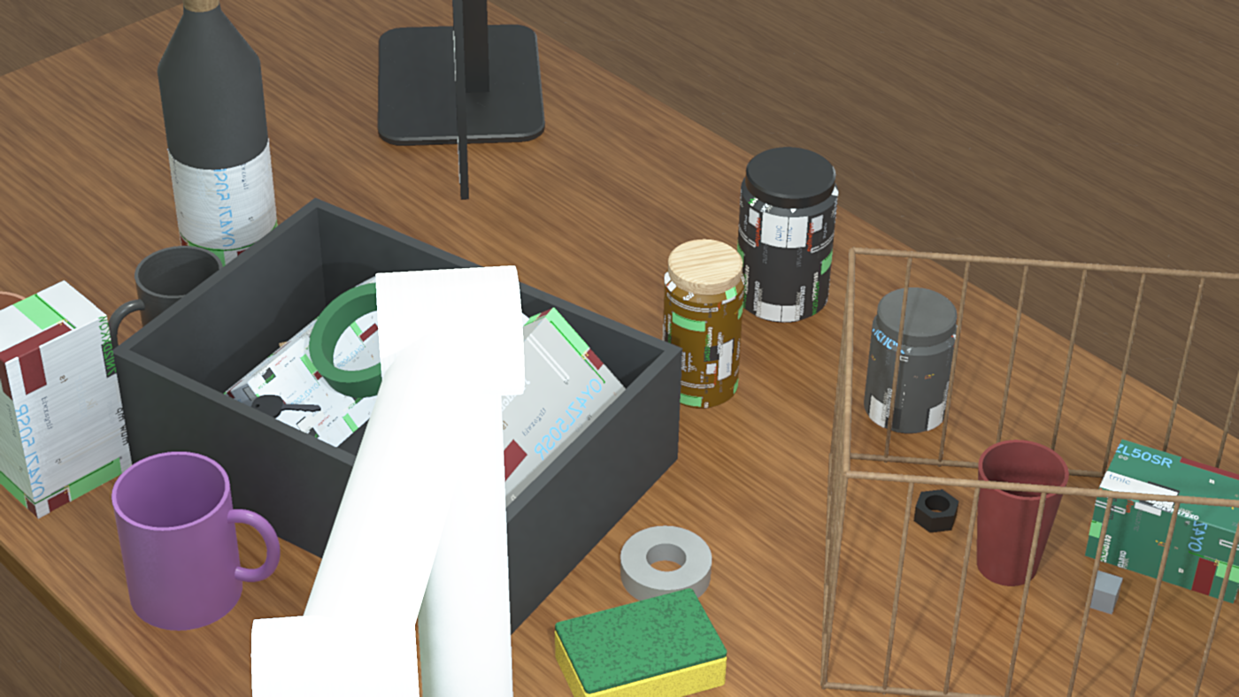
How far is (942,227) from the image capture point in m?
3.37

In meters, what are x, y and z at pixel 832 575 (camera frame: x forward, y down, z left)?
(1.654, 0.171, -0.160)

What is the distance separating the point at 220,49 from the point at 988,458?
2.374 ft

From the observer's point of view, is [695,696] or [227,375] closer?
[695,696]

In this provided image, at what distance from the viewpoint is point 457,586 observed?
131.2 centimetres

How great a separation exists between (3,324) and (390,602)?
28.47 inches

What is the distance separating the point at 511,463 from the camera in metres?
1.70

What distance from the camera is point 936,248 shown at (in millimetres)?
3329

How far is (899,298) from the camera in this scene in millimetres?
1852

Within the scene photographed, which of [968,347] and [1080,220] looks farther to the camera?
[1080,220]

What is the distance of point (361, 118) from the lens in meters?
2.26

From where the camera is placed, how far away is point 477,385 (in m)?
1.23

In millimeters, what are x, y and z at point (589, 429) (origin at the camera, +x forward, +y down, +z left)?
(1703, 63, 23)

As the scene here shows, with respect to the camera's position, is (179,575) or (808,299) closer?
(179,575)

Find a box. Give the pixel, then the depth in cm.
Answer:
[58, 401], 174.3 cm

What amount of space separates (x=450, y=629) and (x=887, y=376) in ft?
2.08

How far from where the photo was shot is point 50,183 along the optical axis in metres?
2.16

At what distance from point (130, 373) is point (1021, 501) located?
0.71 m
